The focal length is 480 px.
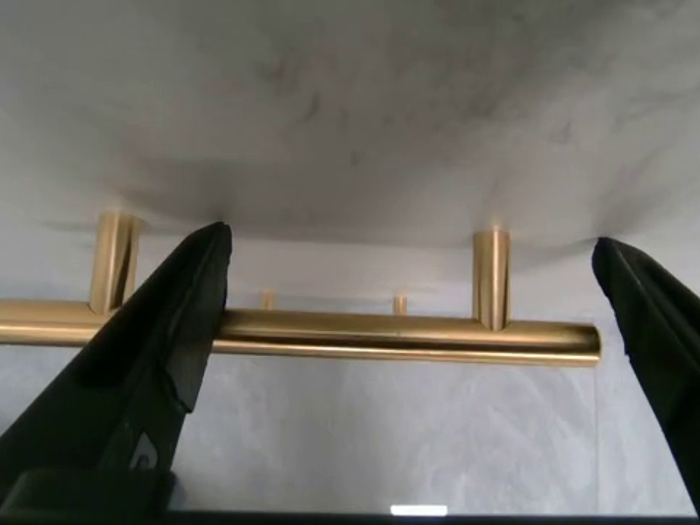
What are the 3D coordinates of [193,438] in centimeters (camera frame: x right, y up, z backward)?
(-15.6, -17.6, -48.9)

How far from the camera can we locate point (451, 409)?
49.1 centimetres

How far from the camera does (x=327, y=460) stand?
487 mm

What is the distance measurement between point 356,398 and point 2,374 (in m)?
0.357

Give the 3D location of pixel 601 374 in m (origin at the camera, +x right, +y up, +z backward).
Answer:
(0.270, -0.120, -0.496)

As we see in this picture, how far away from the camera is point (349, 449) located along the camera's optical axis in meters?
0.488

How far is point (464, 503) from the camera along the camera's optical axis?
0.476 metres

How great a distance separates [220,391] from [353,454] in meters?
0.149

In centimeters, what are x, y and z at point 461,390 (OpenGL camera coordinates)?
(11.6, -13.3, -49.3)

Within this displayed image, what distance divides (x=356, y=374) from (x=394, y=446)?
0.084 meters

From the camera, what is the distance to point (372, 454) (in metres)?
0.487

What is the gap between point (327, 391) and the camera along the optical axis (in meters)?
0.494

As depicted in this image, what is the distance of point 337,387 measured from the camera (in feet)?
1.621

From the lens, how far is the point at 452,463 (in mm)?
486

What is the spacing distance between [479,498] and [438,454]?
0.200 ft

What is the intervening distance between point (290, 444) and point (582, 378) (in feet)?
1.027

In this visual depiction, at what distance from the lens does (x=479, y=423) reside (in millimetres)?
489
